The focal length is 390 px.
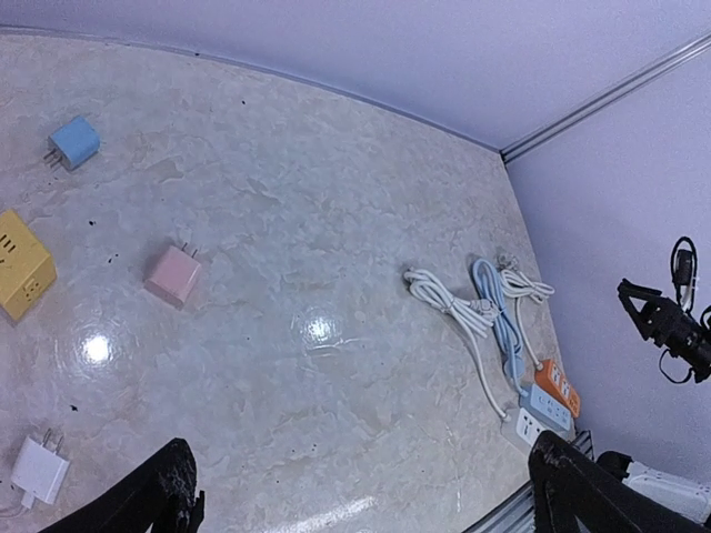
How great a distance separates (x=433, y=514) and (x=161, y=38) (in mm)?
749

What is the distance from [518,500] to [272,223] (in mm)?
593

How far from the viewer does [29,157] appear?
289mm

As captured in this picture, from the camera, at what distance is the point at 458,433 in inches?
20.40

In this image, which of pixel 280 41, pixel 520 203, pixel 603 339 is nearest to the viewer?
pixel 280 41

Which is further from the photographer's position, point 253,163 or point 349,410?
point 253,163

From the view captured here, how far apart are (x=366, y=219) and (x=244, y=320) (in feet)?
0.766

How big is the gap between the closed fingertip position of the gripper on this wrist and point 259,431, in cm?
30.2

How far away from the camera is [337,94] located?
0.599 meters

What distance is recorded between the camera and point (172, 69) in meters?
0.424

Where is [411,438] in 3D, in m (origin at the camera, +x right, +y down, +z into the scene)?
(0.070, 0.218, 0.467)

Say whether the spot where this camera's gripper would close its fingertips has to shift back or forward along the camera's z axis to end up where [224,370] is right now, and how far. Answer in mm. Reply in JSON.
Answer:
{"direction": "forward", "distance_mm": 265}

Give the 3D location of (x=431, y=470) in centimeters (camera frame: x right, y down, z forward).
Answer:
(9.9, 26.9, 46.7)

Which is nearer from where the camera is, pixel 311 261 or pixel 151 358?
pixel 151 358

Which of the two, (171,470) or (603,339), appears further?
(603,339)

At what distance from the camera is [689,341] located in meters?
0.417

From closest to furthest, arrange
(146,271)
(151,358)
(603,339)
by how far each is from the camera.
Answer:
(151,358) < (146,271) < (603,339)

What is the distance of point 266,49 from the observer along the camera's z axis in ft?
1.680

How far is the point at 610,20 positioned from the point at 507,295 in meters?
0.566

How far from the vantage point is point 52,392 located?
0.252 metres

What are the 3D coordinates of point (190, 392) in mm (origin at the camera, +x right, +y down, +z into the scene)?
(-155, 117, 331)

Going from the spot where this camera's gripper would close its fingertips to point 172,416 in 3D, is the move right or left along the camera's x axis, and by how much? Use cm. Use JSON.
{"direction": "left", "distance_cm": 16.8}

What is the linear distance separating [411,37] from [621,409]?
2.885 feet

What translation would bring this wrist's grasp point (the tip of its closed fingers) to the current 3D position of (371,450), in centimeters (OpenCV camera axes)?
(1.6, 16.3, 33.1)

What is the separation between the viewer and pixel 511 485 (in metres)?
0.555

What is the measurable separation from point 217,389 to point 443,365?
0.324 meters

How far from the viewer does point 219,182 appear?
421 millimetres
